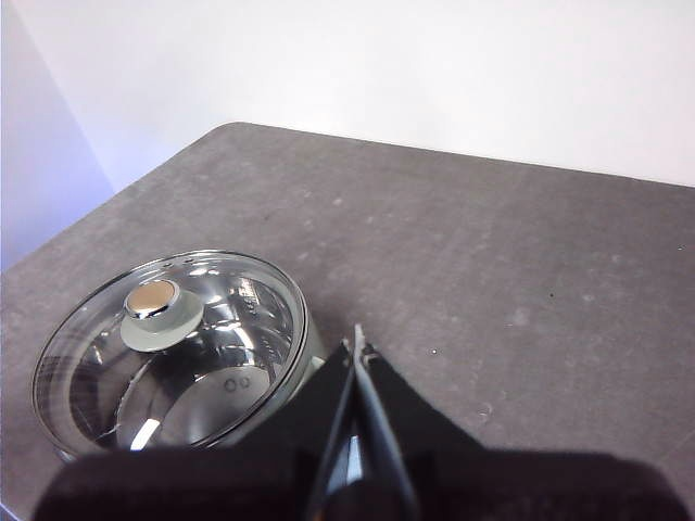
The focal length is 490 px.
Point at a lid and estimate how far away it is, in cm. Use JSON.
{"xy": [217, 292], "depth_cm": 53.6}
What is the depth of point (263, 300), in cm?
52.9
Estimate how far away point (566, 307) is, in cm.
57.9
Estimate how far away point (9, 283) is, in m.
0.77
